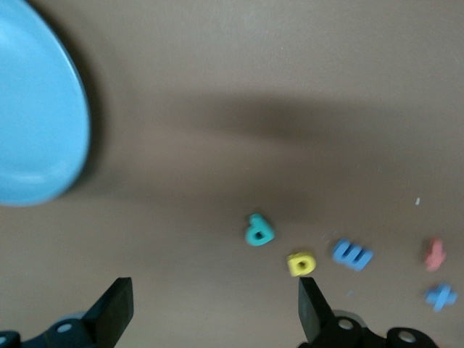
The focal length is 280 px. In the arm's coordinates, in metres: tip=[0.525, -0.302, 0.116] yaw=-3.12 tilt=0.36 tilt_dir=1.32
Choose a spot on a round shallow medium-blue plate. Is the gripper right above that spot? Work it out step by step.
Round shallow medium-blue plate: pixel (44, 110)
Spot straight below the gripper: (235, 187)
Gap right in the image ≈ -0.172 m
Gap up in the image ≈ 0.078 m
Image right, in the arm's axes = (cos(yaw), sin(yaw)) = (cos(-3.12), sin(-3.12)) = (-1.000, -0.022)
Image up, in the arm's axes = (-sin(yaw), cos(yaw)) = (0.022, -1.000)
Move = gap right × image right + gap up × image up = -0.172 × (-1.000, -0.022) + 0.078 × (0.022, -1.000) = (0.174, -0.074) m
Target = tip + move = (0.525, -0.302) + (0.174, -0.074) = (0.699, -0.376) m
Distance to move = √(0.174² + (-0.074)²) = 0.189 m
Lined up (within 0.02 m)? 0.189 ≥ 0.02, so no
